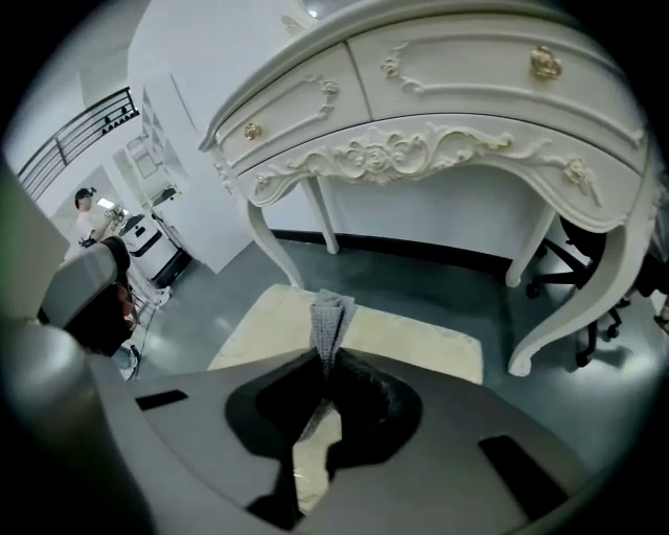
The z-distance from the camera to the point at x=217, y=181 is one thousand one hundred eight millimetres.
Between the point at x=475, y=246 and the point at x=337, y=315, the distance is seven hundred sixty-eight millimetres.
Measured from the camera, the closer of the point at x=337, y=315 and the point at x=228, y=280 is the point at x=337, y=315.
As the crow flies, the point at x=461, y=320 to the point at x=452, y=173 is five hundred thirty-eight millimetres.
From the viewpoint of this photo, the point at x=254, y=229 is four hundred ninety-five millimetres away.
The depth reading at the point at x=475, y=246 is five hundred forty-five millimetres.
